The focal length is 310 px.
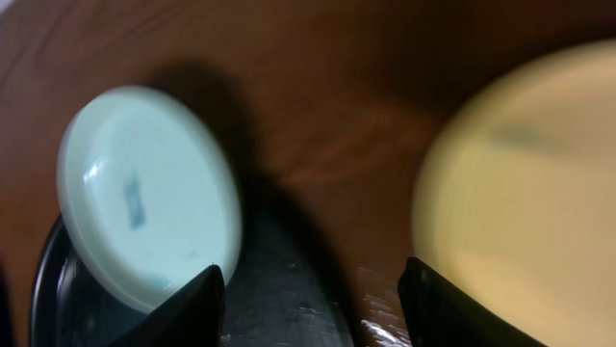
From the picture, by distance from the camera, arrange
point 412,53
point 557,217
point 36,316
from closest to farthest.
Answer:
point 557,217 → point 412,53 → point 36,316

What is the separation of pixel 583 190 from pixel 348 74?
155mm

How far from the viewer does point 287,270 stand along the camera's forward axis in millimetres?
237

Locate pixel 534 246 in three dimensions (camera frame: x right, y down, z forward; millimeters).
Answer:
(132, 43, 178)

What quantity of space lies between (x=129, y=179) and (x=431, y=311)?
0.28 m

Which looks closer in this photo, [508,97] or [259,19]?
[508,97]

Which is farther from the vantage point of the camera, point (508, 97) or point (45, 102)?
point (45, 102)

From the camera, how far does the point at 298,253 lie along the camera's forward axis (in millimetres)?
234

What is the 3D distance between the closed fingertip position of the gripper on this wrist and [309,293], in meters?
0.14

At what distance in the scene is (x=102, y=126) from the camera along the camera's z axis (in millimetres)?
270

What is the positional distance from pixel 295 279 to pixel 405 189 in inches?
4.09

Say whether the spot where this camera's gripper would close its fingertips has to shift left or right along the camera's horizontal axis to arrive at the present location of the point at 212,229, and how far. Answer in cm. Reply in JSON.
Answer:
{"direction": "left", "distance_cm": 7.5}

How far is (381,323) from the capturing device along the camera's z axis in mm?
213

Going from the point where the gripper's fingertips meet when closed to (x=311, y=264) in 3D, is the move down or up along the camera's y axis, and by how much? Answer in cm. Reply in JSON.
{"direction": "down", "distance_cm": 3.3}

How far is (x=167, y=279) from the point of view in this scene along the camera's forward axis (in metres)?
0.28

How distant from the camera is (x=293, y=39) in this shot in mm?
241

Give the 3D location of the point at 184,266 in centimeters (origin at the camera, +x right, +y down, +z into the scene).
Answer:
(-10.4, 8.1, 26.8)

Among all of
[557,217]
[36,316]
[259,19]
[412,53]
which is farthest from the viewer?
[36,316]

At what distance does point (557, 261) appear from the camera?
6.84 inches

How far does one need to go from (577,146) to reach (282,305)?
214 mm

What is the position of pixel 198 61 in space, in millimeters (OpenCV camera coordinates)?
(-94, -98, 274)

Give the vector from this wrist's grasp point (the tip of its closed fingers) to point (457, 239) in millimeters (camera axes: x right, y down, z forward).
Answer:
(95, 7, 99)

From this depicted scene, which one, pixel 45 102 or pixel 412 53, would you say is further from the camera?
pixel 45 102

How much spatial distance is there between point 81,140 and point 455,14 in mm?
314

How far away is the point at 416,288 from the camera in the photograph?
8.3 cm

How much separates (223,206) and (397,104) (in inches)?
5.95

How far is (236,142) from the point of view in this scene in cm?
25.9
